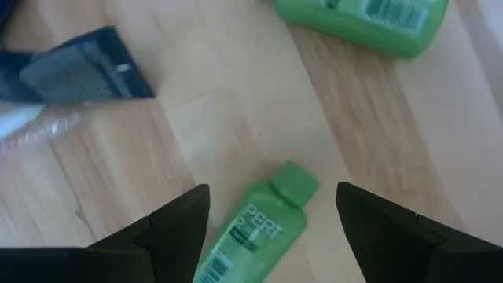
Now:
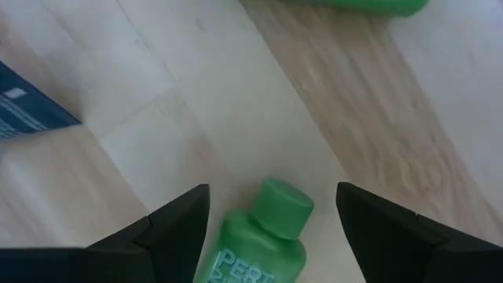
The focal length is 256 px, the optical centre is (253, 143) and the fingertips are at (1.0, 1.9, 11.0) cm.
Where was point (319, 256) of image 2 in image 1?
[318, 227]
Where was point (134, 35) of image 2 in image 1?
[207, 41]
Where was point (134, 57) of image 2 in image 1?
[203, 57]
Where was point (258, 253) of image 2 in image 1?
[274, 211]
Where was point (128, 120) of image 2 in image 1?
[190, 102]
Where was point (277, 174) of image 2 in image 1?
[295, 160]
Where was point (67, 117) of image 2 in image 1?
[146, 91]
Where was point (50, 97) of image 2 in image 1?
[142, 75]
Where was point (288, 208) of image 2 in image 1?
[302, 182]
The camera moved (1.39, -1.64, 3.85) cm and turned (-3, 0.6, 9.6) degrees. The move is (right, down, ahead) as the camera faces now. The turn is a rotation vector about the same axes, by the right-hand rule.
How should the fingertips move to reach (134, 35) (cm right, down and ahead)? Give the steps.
Same point in image 1: (207, 41)
Lens distortion: small
Without the rotation = (207, 41) rotated by (3, -0.6, -9.6) degrees = (185, 35)
Disparity in x = 185 - 134 = 51 px
Pixels from centre = 185 - 253 = -68 px
Depth = (focal length * move right - pixels from centre * move ahead) / disparity = (256 * 1.39 - (-68) * 3.85) / 51 = (355.84 - (-261.8)) / 51 = 617.64 / 51 = 12.1 cm
Right of the camera = (x - centre x) * depth / focal length = (134 - 253) * 12.1 / 256 = -5.6 cm
Down from the camera = (y - centre y) * depth / focal length = (35 - 143) * 12.1 / 256 = -5.1 cm
Offset = (right, down, depth) - fingertips = (-5.6, -5.1, 12.1) - (1.0, 1.9, 11.0) = (-6.6, -7.0, 1.1) cm
Between the fingers? no
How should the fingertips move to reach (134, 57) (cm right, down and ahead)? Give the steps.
Same point in image 1: (203, 57)
Lens distortion: small
Without the rotation = (203, 57) rotated by (3, -0.6, -9.6) degrees = (184, 52)
Disparity in x = 184 - 134 = 50 px
Pixels from centre = 184 - 253 = -69 px
Depth = (focal length * move right - pixels from centre * move ahead) / disparity = (256 * 1.39 - (-69) * 3.85) / 50 = (355.84 - (-265.65)) / 50 = 621.49 / 50 = 12.4 cm
Right of the camera = (x - centre x) * depth / focal length = (134 - 253) * 12.4 / 256 = -5.8 cm
Down from the camera = (y - centre y) * depth / focal length = (57 - 143) * 12.4 / 256 = -4.2 cm
Offset = (right, down, depth) - fingertips = (-5.8, -4.2, 12.4) - (1.0, 1.9, 11.0) = (-6.8, -6.1, 1.4) cm
Between the fingers? no
